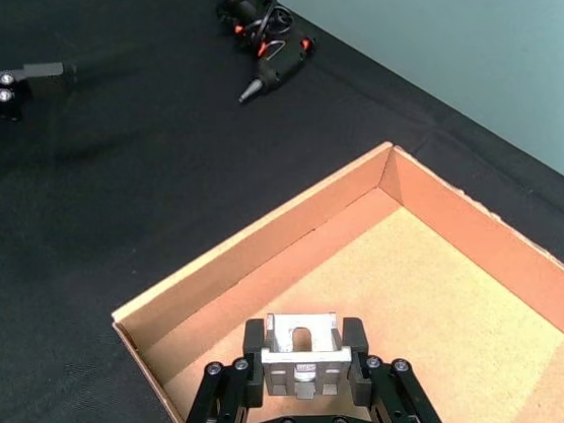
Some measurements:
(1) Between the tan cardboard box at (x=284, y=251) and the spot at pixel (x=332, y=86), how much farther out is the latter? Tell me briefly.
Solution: 11.9 centimeters, approximately.
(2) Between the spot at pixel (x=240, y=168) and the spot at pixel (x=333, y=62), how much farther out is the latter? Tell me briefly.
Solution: 9.9 centimeters, approximately.
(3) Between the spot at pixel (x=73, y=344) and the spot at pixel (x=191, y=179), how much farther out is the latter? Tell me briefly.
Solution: 7.9 centimeters, approximately.
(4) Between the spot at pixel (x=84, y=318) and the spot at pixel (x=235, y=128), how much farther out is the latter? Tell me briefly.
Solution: 10.9 centimeters, approximately.
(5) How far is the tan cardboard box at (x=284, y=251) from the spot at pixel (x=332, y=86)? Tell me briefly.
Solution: About 19.2 centimeters, straight-line.
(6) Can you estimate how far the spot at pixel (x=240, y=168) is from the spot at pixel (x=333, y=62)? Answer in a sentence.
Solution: The distance is about 17.5 centimeters.
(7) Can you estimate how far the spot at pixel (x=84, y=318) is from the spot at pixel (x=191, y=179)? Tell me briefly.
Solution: Best guess: 11.7 centimeters.
